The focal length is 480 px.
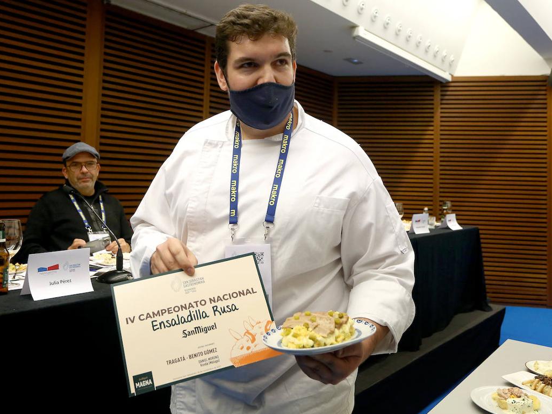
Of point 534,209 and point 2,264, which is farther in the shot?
point 534,209

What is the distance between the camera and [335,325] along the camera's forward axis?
100 cm

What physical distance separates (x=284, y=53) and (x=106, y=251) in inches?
83.4

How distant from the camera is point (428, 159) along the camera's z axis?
7.01 metres

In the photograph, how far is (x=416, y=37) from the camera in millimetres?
5721

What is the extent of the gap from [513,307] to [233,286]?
6.35 meters

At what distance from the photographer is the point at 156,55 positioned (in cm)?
508

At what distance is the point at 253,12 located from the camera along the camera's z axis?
1.16 m

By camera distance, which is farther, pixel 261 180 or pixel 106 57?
pixel 106 57

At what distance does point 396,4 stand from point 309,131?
4.59 m

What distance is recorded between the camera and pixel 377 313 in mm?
1119

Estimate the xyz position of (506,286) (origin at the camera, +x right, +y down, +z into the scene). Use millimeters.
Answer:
(3276, 1127, 6603)

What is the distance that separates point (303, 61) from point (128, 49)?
245 cm

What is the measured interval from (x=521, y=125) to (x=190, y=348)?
6.77 metres

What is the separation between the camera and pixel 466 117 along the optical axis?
6.85 meters

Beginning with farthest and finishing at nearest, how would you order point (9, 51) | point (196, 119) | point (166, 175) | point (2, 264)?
point (196, 119) → point (9, 51) → point (2, 264) → point (166, 175)

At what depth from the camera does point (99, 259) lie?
273 centimetres

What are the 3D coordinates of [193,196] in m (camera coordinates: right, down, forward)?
(-0.21, -0.03, 1.26)

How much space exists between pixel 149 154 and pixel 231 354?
14.2ft

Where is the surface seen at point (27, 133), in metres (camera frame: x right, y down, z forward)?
(-2.16, -0.64, 4.25)

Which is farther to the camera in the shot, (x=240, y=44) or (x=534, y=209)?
(x=534, y=209)

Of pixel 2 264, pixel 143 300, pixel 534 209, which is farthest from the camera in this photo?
pixel 534 209

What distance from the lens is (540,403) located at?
1336 millimetres
